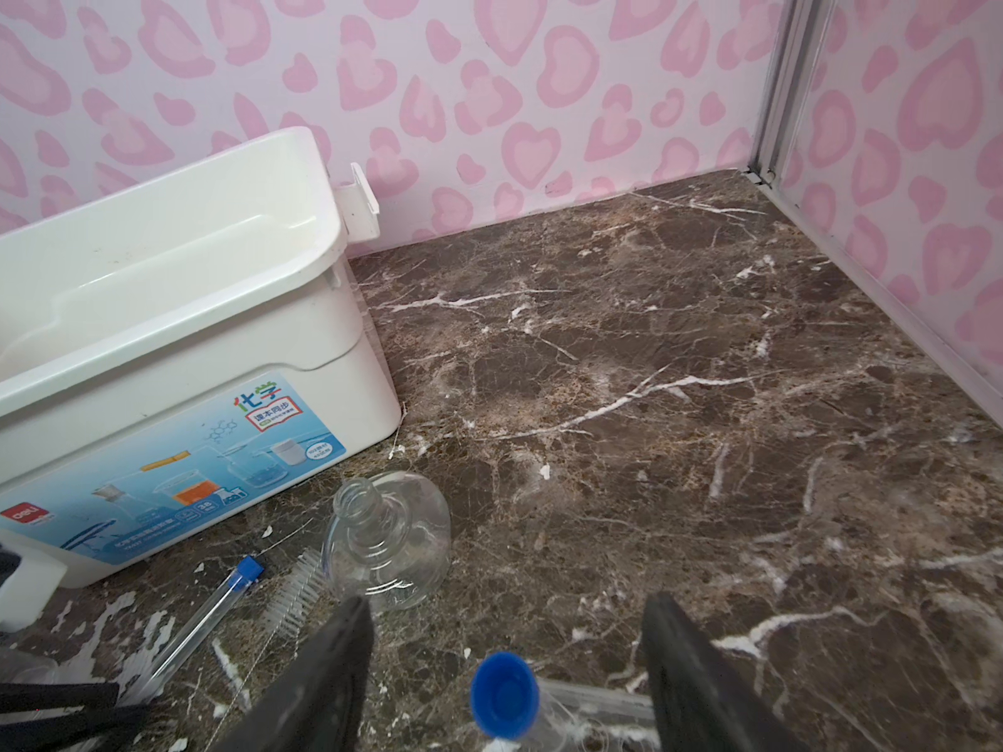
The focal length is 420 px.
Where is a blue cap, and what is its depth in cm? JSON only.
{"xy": [504, 693], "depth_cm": 9.8}
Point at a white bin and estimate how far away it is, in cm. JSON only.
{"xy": [153, 333], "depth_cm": 20.2}
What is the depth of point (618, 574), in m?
0.259
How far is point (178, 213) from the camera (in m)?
0.363
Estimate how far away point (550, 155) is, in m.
0.527
